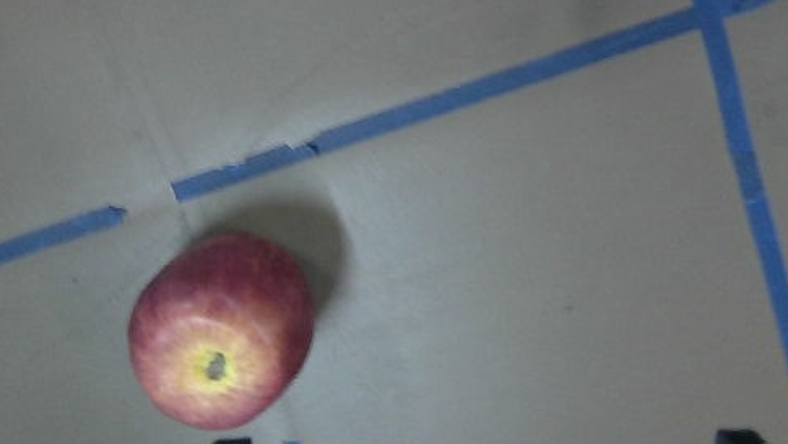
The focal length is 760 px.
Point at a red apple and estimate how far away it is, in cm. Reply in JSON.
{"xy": [220, 327], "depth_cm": 29.4}
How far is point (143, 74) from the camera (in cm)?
33.5
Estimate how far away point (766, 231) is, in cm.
33.5
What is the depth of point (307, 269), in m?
0.354
